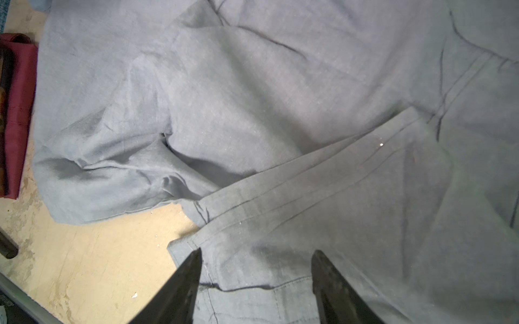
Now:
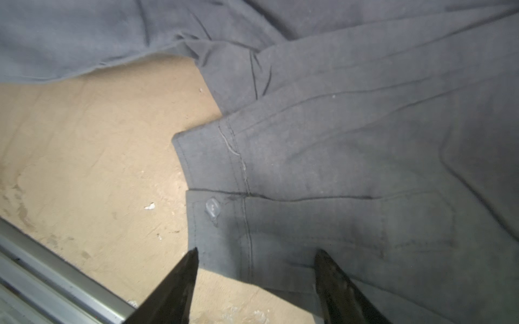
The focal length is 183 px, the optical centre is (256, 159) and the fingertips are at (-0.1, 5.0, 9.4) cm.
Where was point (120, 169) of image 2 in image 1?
[117, 272]
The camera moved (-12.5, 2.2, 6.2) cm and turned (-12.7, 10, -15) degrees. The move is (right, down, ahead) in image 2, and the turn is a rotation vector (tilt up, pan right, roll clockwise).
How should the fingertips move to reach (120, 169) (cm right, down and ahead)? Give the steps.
Match in image 1: (117, 272)
Lens distortion: small
With the camera's turn undone = (117, 272) rotated by (12.7, -10, 15) degrees = (52, 191)
Disparity in x = 52 − 120 = -68 px
Pixels from centre = 52 − 256 = -204 px
Depth = (focal length × move right − pixels from centre × move ahead) / disparity = (183 × (-12.5) − (-204) × 6.2) / (-68) = (-2287.5 − (-1264.8)) / (-68) = -1022.7 / (-68) = 15.0 cm
Right of the camera = (x − centre x) × depth / focal length = (120 − 256) × 15.0 / 183 = -11.1 cm
Down from the camera = (y − centre y) × depth / focal length = (169 − 159) × 15.0 / 183 = 0.8 cm
From the fingertips = (right, down, depth) − fingertips = (-11.1, 0.8, 15.0) − (-0.1, 5.0, 9.4) = (-11.0, -4.2, 5.6) cm
If I closed now, would that point be between the fingertips? no
